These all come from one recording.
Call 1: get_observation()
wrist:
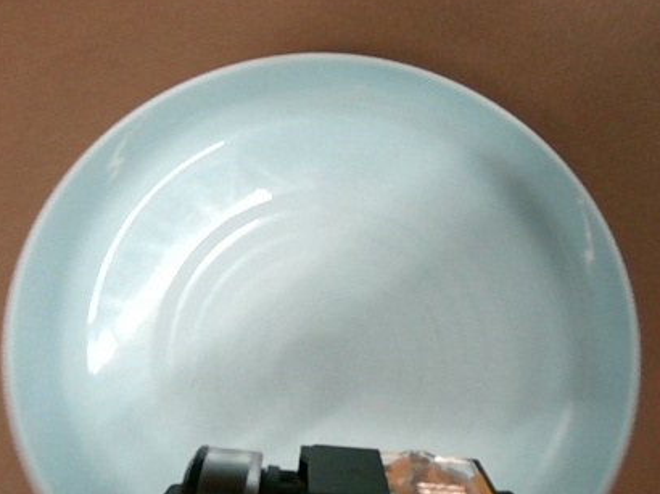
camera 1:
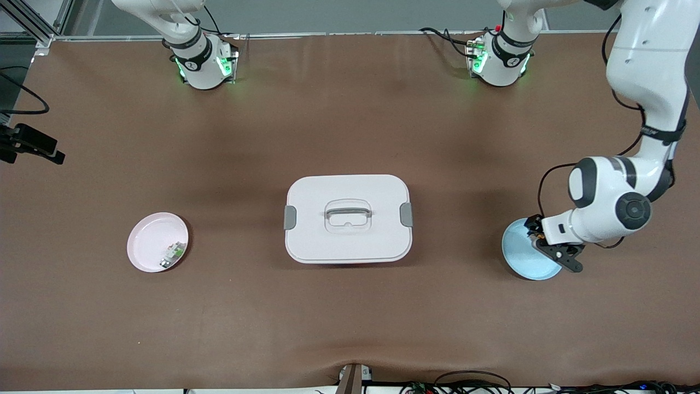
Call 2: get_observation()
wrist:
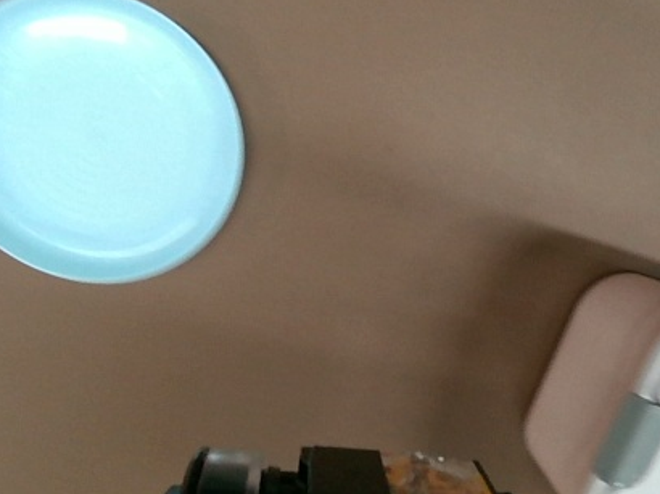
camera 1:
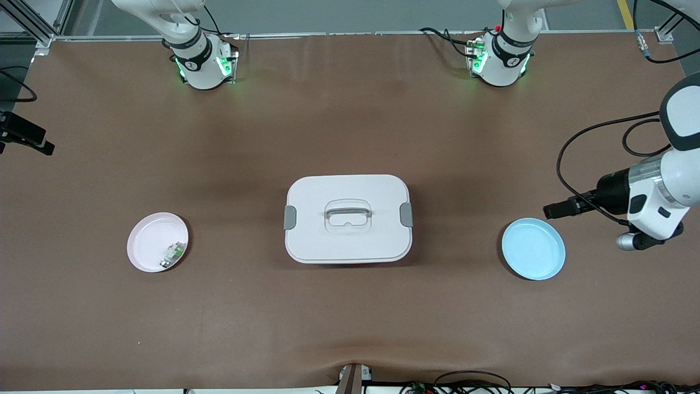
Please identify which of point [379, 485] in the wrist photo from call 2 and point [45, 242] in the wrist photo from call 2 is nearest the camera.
point [379, 485] in the wrist photo from call 2
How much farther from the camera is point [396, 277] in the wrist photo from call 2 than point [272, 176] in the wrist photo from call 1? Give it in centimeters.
31.3 cm
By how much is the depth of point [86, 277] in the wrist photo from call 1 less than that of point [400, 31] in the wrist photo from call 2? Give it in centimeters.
26.1 cm
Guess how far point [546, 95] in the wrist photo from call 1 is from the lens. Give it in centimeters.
19.0 cm
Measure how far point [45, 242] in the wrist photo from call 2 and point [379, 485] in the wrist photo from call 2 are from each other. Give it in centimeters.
37.4 cm
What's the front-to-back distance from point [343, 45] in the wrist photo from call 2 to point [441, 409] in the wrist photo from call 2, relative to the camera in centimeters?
9.7 cm
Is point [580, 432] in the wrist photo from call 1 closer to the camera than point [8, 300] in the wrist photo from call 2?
yes
